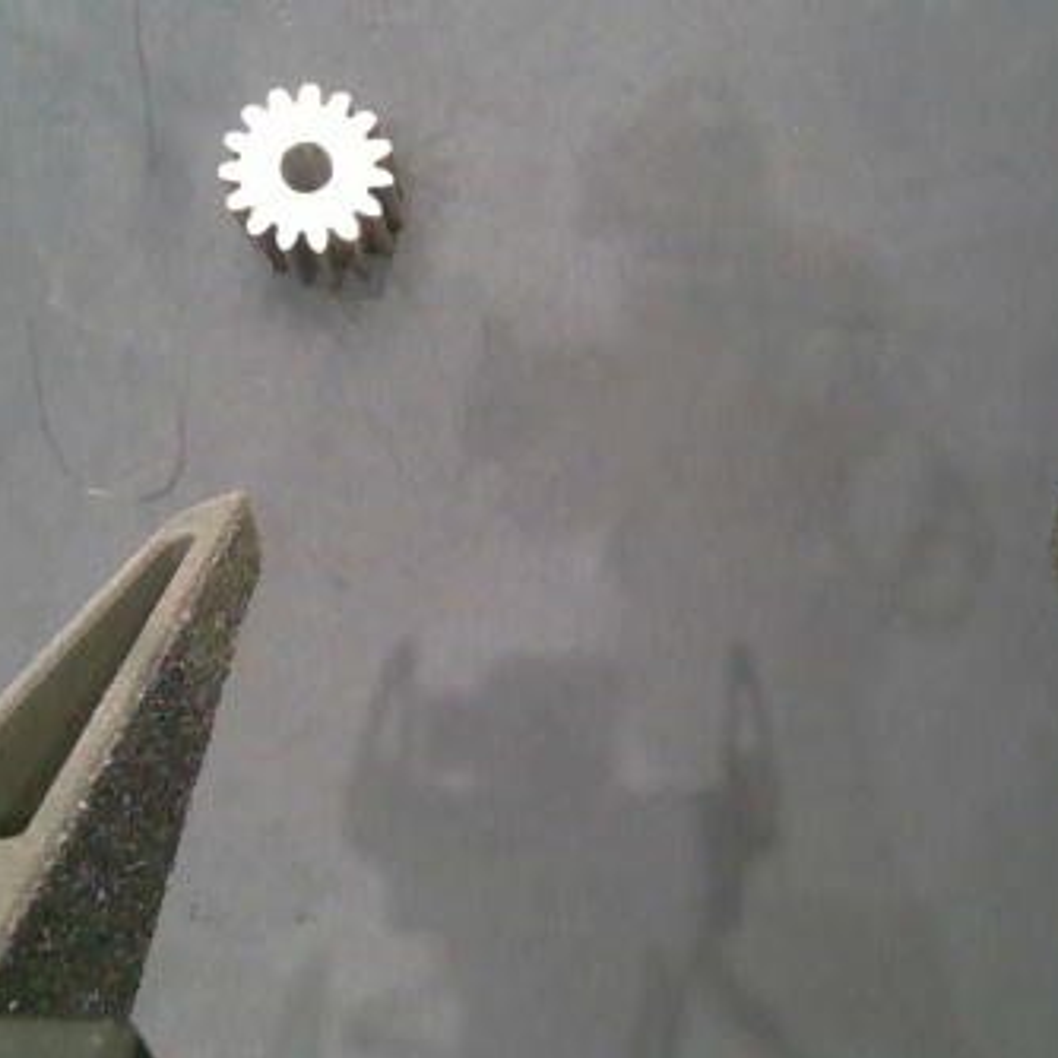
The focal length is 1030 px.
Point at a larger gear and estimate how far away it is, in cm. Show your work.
Pixel: (315, 194)
Endpoints: (245, 227), (385, 140)
Size in the image = √((385 - 245)² + (227 - 140)²) = 165 px
Real size ≈ 4.8 cm
Distance from the camera = focal length · real size / size in the image = 1030 · 4.8 / 165 = 30.0 cm
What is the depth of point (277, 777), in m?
0.316
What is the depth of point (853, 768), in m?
0.324
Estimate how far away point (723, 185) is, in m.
0.333
